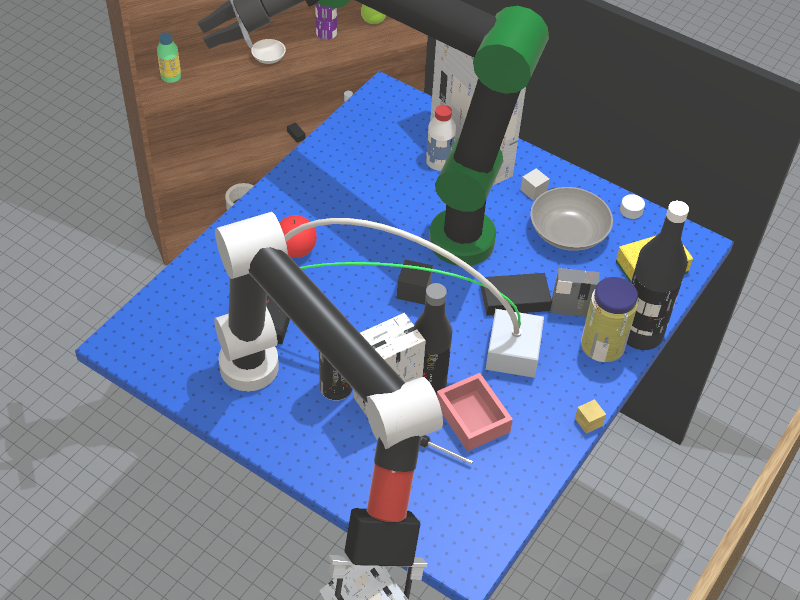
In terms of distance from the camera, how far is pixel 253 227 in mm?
1631

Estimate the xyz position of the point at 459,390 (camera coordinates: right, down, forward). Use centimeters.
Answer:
(9.4, 14.3, 194.9)

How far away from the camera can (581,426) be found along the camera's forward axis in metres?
1.939

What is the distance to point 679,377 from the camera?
284.9 centimetres

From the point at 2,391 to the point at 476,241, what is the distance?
1.475 metres

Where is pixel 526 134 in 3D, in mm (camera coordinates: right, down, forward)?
(269, -352, 2624)

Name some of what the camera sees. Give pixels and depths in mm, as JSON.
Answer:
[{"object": "jar", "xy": [609, 319], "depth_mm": 1931}]

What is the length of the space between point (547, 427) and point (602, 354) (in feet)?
0.526

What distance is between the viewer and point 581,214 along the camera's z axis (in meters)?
2.222

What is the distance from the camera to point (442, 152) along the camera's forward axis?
225.4 centimetres

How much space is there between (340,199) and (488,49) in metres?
0.544

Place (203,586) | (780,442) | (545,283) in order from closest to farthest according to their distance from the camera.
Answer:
(780,442) → (545,283) → (203,586)

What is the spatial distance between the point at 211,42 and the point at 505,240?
61.1cm

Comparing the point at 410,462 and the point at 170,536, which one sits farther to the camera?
the point at 170,536

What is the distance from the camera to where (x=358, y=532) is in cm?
157.8

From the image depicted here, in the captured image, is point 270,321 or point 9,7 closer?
point 270,321

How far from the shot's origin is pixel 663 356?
2.834 m

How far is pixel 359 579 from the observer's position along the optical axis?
166.4 centimetres
